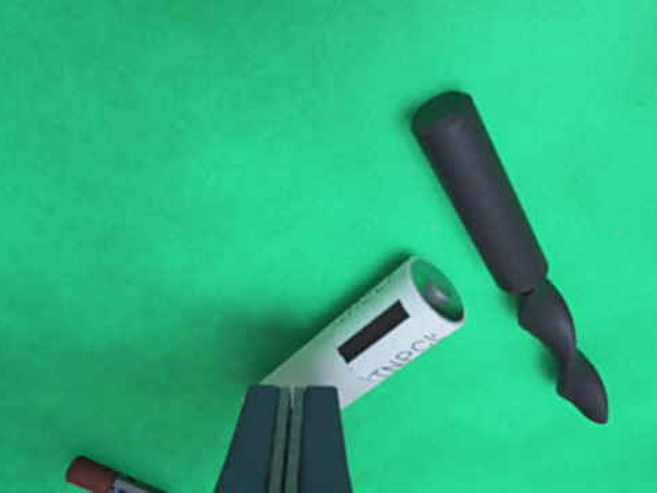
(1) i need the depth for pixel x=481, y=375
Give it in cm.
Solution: Roughly 15.3 cm.
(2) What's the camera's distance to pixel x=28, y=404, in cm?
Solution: It's about 16.9 cm away.
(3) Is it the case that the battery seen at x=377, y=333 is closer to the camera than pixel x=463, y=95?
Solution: No.
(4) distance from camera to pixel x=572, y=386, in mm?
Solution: Its depth is about 139 mm.
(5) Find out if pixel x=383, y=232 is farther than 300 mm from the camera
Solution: No.
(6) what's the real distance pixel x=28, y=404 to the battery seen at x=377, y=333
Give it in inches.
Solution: Just about 4.5 in.
